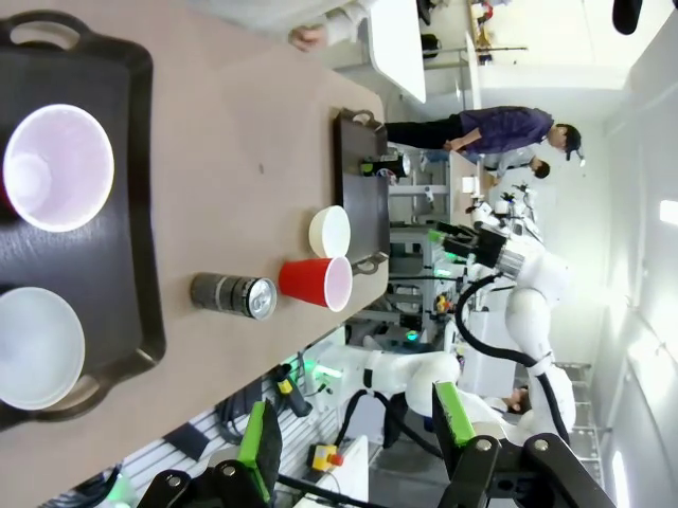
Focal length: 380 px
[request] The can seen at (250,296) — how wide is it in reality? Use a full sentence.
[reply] The can seen at (250,296) measures 5.1 centimeters across.
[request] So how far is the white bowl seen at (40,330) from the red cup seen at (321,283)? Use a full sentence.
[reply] The white bowl seen at (40,330) and the red cup seen at (321,283) are 48.2 centimeters apart.
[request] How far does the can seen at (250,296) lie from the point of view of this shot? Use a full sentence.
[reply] In camera coordinates, the can seen at (250,296) has a depth of 50.0 centimeters.
